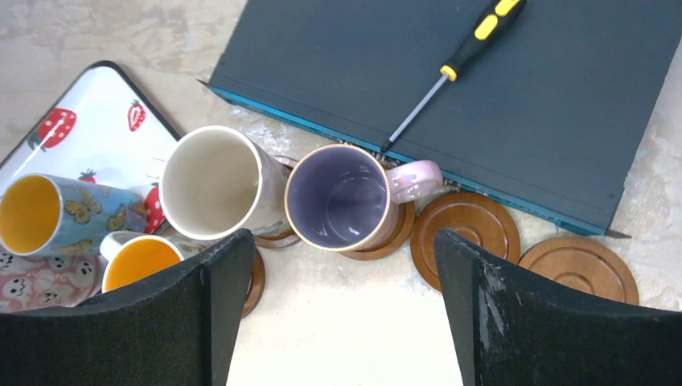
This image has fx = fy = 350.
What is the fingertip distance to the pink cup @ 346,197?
0.234 m
